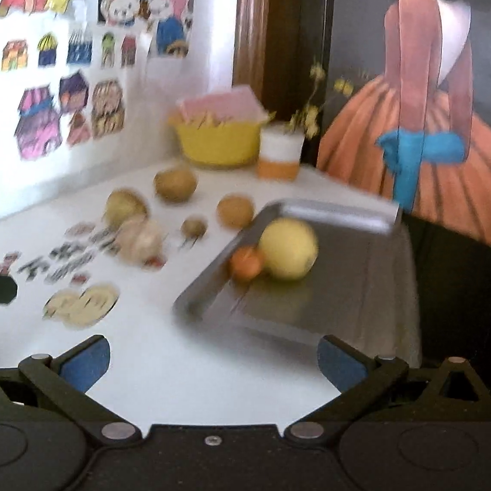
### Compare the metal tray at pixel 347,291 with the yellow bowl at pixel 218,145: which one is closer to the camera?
metal tray

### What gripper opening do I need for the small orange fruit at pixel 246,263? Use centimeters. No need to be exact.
4

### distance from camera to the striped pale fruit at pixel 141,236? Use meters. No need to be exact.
0.32

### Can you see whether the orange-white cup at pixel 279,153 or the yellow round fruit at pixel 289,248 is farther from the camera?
orange-white cup

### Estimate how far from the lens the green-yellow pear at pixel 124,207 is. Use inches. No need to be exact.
14

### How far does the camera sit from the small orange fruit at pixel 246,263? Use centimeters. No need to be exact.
31

